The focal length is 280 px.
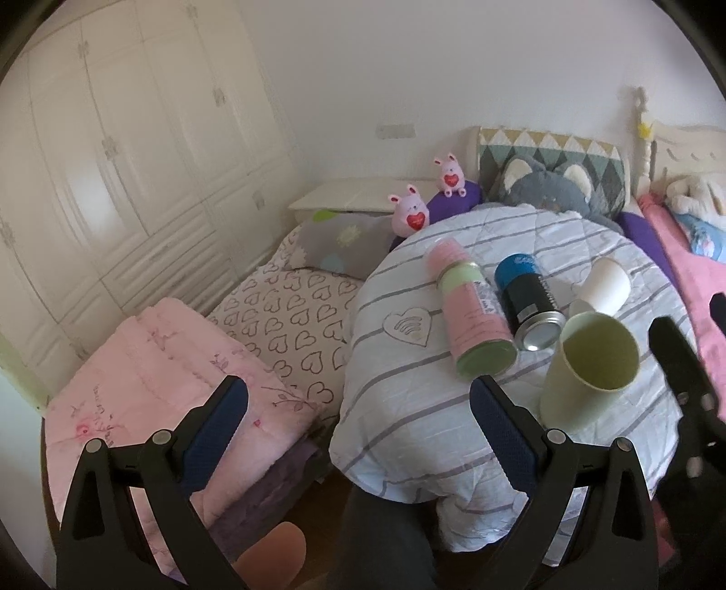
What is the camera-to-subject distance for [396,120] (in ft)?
4.246

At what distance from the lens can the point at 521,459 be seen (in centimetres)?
6.3

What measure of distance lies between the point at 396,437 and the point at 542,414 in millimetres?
149

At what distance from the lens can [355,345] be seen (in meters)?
0.363

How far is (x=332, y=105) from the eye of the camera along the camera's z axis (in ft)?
4.692

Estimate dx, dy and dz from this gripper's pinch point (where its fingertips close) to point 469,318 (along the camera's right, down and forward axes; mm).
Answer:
(110, -16, 127)

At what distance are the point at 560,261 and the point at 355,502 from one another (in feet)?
1.665

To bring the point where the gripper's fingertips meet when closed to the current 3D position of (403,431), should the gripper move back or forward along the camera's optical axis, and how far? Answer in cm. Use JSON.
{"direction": "forward", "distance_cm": 12.7}

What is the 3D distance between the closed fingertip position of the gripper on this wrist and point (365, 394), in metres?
0.194

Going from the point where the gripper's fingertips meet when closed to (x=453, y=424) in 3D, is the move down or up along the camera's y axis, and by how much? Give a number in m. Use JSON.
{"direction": "down", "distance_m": 0.086}

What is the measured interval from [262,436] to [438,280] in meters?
0.517

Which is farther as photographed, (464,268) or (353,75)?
(353,75)

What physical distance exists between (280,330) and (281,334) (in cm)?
2.1

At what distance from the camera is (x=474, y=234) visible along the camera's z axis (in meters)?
0.476

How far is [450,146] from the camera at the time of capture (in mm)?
1227

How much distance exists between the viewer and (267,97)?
159.2cm

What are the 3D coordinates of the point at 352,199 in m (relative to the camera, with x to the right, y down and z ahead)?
(-0.021, -0.543, 1.472)

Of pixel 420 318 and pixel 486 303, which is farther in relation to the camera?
pixel 420 318

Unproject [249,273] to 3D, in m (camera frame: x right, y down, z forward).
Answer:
(-0.781, -0.182, 1.932)

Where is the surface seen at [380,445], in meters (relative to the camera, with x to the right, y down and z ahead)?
(0.028, 0.167, 0.287)

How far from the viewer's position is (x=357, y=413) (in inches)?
12.55

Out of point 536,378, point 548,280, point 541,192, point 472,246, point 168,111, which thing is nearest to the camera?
point 536,378

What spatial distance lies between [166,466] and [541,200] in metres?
1.104

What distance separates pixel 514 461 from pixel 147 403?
2.712 ft

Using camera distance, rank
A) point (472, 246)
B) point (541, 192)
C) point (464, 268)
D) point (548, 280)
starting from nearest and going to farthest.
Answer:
point (464, 268)
point (548, 280)
point (472, 246)
point (541, 192)

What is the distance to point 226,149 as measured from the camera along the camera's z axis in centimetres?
152.5

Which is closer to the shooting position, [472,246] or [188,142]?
[472,246]
